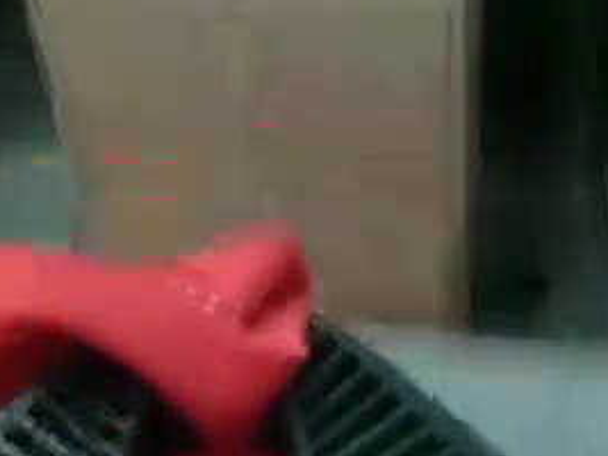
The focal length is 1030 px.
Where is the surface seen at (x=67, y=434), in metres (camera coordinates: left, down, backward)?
(0.024, 0.021, -0.106)

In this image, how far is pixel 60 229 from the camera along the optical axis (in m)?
1.801

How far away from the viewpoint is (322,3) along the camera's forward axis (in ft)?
3.926

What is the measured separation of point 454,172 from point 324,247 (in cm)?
21.9

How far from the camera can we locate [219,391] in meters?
0.118

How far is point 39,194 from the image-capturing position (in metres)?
1.877

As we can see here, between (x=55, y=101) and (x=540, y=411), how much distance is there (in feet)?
3.184

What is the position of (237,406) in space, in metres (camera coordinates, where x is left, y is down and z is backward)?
(0.008, 0.020, -0.119)

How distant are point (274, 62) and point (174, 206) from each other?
0.921 ft

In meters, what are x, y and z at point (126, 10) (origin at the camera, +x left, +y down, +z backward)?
(0.217, -0.265, -1.241)

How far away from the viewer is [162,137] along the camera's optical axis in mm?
1351

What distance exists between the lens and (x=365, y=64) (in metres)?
1.239

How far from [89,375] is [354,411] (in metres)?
0.030

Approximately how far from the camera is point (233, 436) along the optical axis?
0.398 ft

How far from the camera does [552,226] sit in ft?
5.824

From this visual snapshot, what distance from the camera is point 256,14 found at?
122.0 cm
